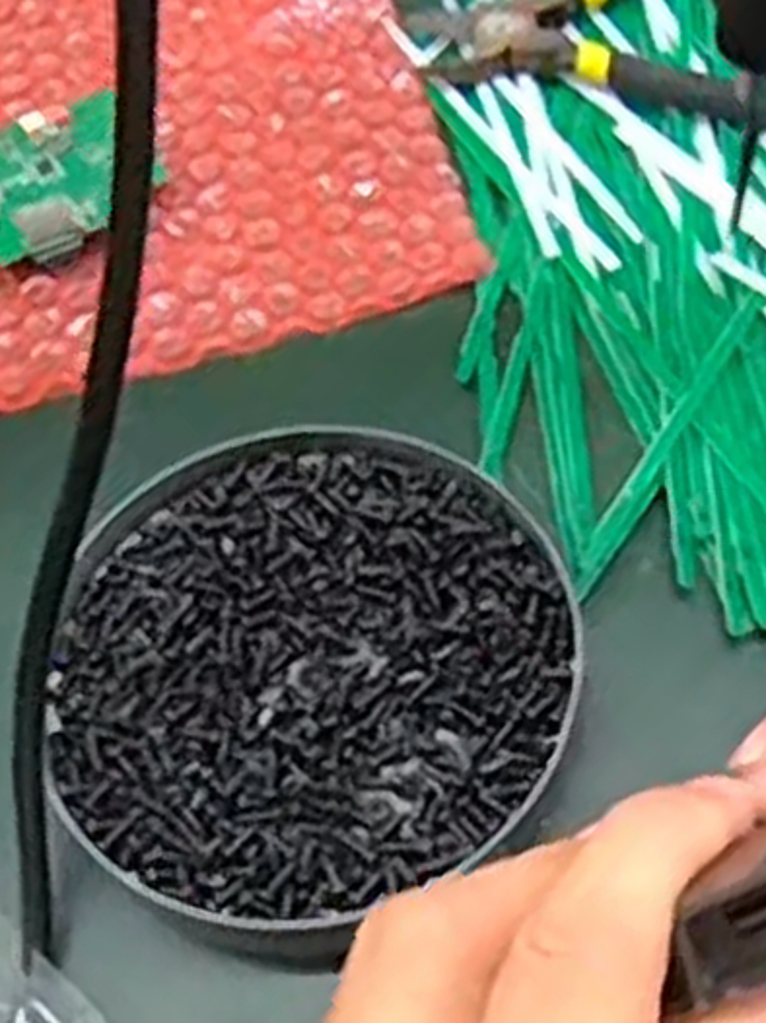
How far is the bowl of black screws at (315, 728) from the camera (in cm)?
31.3
